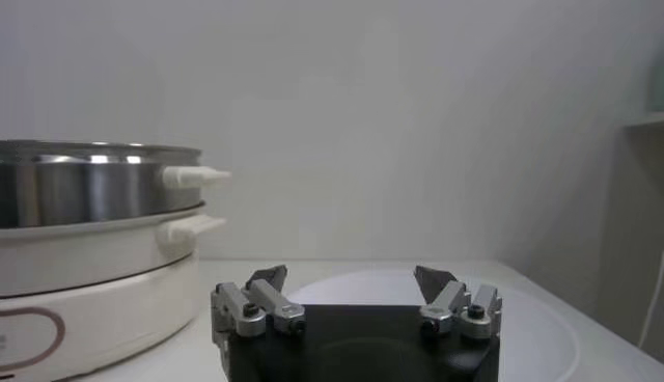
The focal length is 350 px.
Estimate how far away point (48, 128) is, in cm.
73.6
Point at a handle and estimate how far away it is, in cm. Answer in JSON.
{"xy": [181, 176], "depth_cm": 36.0}
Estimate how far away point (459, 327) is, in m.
0.152
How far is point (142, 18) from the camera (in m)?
0.693
